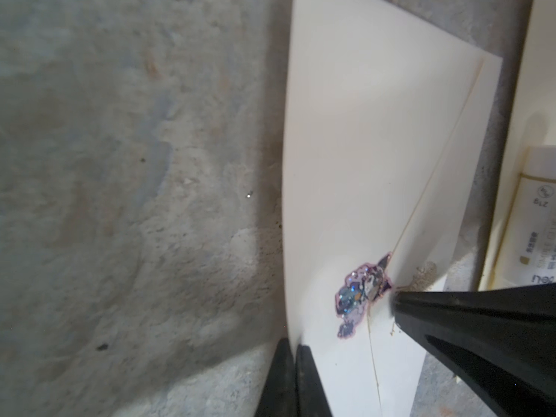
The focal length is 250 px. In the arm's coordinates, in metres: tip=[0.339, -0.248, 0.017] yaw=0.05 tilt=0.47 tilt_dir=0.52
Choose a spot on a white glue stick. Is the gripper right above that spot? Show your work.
White glue stick: pixel (542, 216)
Where the gripper would land: (275, 335)
Offset right in the picture ≈ 0.148 m
Offset up in the picture ≈ 0.034 m
Picture right, in the arm's axes = (cos(yaw), sin(yaw)) = (cos(0.05), sin(0.05)) = (0.999, 0.050)
Picture up, in the arm's axes = (-sin(yaw), cos(yaw)) = (-0.050, 0.999)
Move = offset right × picture right + offset up × picture up = 0.148 × (0.999, 0.050) + 0.034 × (-0.050, 0.999) = (0.146, 0.041) m
New position = tip + move = (0.339, -0.248) + (0.146, 0.041) = (0.485, -0.207) m
Distance to move = √(0.146² + 0.041²) = 0.152 m
Lined up (within 0.02 m)? 0.152 ≥ 0.02, so no
